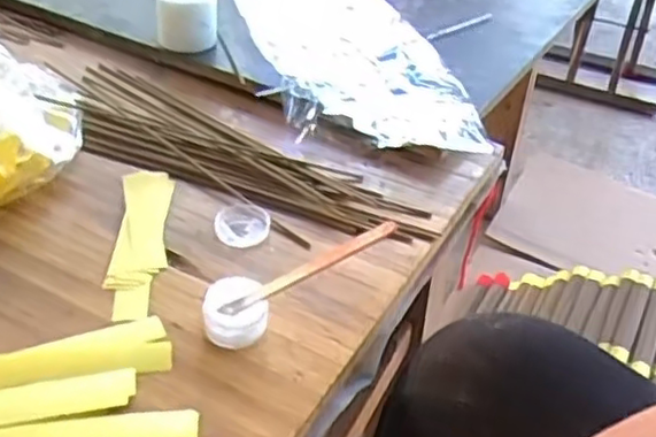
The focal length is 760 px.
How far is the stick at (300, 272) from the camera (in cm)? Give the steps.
Opposite edges: (221, 313), (396, 224)
Real size: about 11.4 cm
Apparent size = sqrt((396 - 221)^2 + (313 - 224)^2) = 196 px
Distance = focal length * real size / apparent size = 760 * 11.4 / 196 = 44.2 cm
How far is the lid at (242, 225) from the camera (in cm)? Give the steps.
Opposite edges: (213, 225), (271, 225)
Real size: about 4.0 cm
Apparent size = 271 - 213 = 58 px
Distance = focal length * real size / apparent size = 760 * 4.0 / 58 = 52.4 cm
